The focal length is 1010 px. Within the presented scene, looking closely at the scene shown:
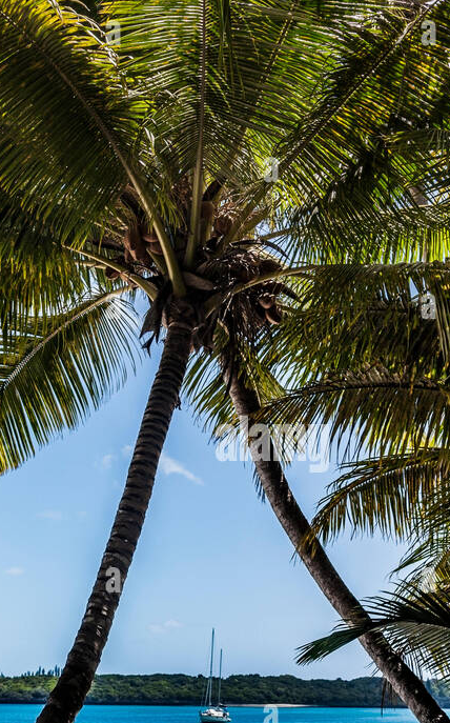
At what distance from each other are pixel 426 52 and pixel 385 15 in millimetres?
400

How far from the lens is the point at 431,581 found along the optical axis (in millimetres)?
7389

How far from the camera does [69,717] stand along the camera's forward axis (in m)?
6.15

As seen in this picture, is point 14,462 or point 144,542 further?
point 144,542

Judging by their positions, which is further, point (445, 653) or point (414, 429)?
point (414, 429)

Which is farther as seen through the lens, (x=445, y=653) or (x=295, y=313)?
(x=295, y=313)

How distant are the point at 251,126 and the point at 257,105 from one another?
149 millimetres

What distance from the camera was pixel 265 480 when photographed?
8.93m

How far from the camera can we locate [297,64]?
24.4 feet

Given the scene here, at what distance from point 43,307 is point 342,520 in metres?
3.35

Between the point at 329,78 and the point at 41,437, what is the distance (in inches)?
180

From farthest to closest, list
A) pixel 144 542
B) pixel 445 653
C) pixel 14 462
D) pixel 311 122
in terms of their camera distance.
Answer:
1. pixel 144 542
2. pixel 14 462
3. pixel 311 122
4. pixel 445 653

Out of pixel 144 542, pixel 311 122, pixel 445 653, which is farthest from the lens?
pixel 144 542

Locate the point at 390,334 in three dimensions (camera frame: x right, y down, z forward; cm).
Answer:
(131, -21, 801)

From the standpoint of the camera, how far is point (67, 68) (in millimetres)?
6865

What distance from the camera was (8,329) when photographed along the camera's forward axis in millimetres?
9142

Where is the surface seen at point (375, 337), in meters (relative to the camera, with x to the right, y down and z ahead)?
(1.18, -0.18, 7.94)

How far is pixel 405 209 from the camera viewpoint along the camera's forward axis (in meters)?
8.07

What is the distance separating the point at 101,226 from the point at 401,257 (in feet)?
9.64

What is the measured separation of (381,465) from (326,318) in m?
1.47

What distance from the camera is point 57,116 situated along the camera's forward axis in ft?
22.8

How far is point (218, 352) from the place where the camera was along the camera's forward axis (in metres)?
9.03

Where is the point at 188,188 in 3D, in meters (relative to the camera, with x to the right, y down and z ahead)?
(-0.28, -1.35, 8.27)
